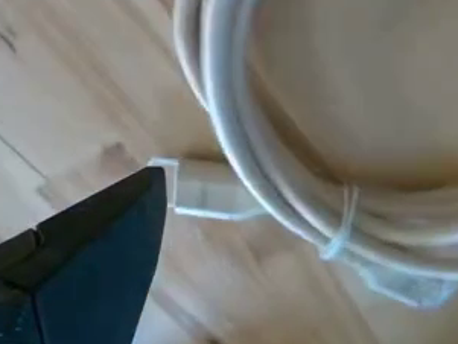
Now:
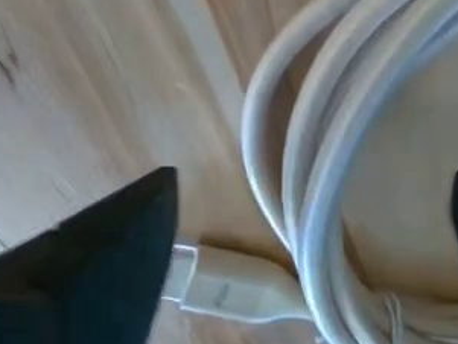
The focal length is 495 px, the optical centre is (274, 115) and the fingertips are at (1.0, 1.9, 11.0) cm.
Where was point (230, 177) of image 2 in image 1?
[188, 99]
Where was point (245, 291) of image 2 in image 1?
[222, 190]
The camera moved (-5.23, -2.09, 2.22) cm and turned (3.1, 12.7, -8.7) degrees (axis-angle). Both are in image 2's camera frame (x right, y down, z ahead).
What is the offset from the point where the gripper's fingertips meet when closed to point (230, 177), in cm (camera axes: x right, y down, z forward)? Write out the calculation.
Same point in image 1: (188, 99)
Lens distortion: small
With the camera's turn undone = (188, 99) rotated by (-3.1, -12.7, 8.7) degrees = (71, 103)
Disparity in x = 71 - 230 = -159 px
Pixels from centre = 71 - 274 = -203 px
Depth = (focal length * move right - pixels from centre * move ahead) / disparity = (495 * (-5.23) - (-203) * 2.22) / (-159) = (-2588.85 - (-450.66)) / (-159) = -2138.19 / (-159) = 13.4 cm
Right of the camera = (x - centre x) * depth / focal length = (230 - 274) * 13.4 / 495 = -1.2 cm
Down from the camera = (y - centre y) * depth / focal length = (177 - 115) * 13.4 / 495 = 1.7 cm
From the fingertips = (right, down, depth) - fingertips = (-1.2, 1.7, 13.4) - (1.0, 1.9, 11.0) = (-2.2, -0.2, 2.4) cm
Would the fingertips close on that exact spot? no
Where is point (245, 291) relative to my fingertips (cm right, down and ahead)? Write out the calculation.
Same point in image 1: (222, 190)
Lens distortion: small
With the camera's turn undone = (222, 190) rotated by (-3.1, -12.7, 8.7) degrees = (92, 204)
Disparity in x = 92 - 245 = -153 px
Pixels from centre = 92 - 274 = -182 px
Depth = (focal length * move right - pixels from centre * move ahead) / disparity = (495 * (-5.23) - (-182) * 2.22) / (-153) = (-2588.85 - (-404.04)) / (-153) = -2184.81 / (-153) = 14.3 cm
Right of the camera = (x - centre x) * depth / focal length = (245 - 274) * 14.3 / 495 = -0.8 cm
Down from the camera = (y - centre y) * depth / focal length = (291 - 115) * 14.3 / 495 = 5.1 cm
From the fingertips = (right, down, depth) - fingertips = (-0.8, 5.1, 14.3) - (1.0, 1.9, 11.0) = (-1.8, 3.2, 3.3) cm
Would the fingertips close on that exact spot? no
